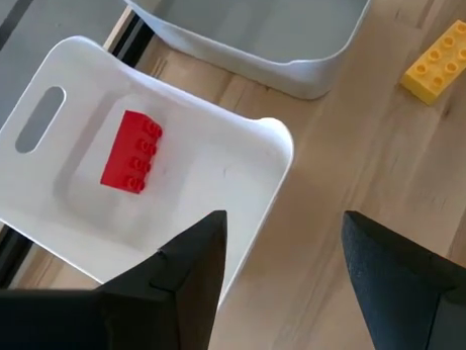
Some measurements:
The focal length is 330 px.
How far laterally do the gripper fingers have to travel to be aligned with the yellow-orange block at <461, 45>? Report lengths in centimetres. Return JSON. Positive means left. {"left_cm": -14.9}
What is the depth value of the red block at <128, 166>? Report lengths in centimetres. Return JSON. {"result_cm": 26.2}
need to line the fingers up with the red block at <128, 166>, which way, left or right? Return JSON. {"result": "left"}
